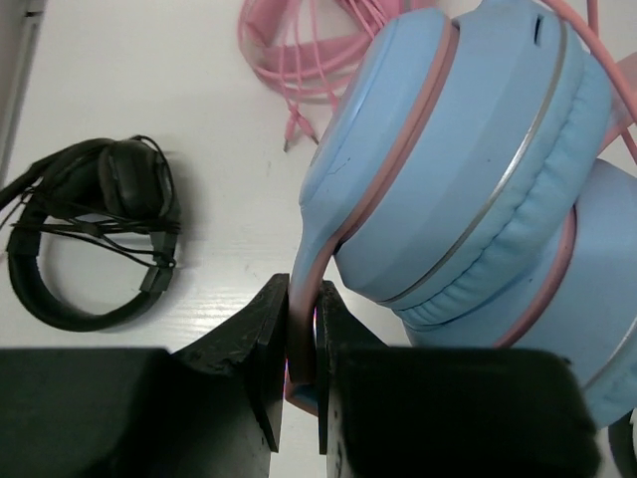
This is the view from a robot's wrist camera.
In terms of distance to the camera, between the point at [155, 87] and the point at [407, 161] the larger belongs to the point at [155, 87].
The straight-line distance between the point at [407, 161] and the point at [563, 68] is 3.7 cm.
The vector from the point at [176, 74] to the point at [155, 87] has a length of 2.8 cm.
The point at [176, 74] appears at a camera distance of 43.9 cm.
When the point at [563, 68] and the point at [56, 156] are compared by camera distance, the farther is the point at [56, 156].
The camera sees the point at [429, 166] at a depth of 8.6 cm.
